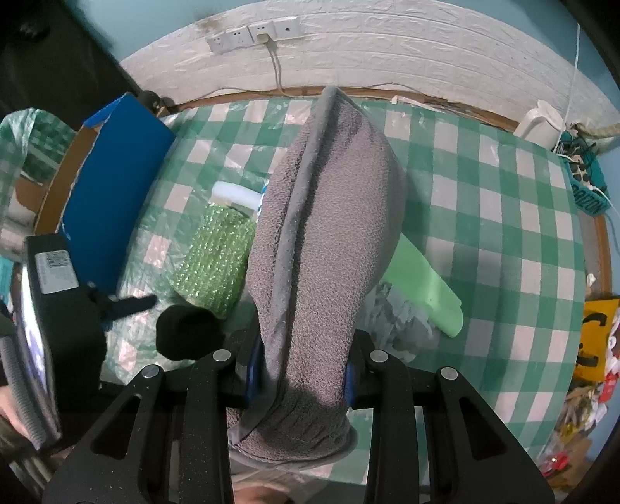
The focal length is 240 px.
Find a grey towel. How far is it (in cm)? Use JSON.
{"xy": [325, 232], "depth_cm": 9.2}
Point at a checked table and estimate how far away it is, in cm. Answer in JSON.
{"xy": [484, 193], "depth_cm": 20.1}
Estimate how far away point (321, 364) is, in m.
0.08
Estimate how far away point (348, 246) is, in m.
0.09
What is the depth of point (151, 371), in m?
0.07
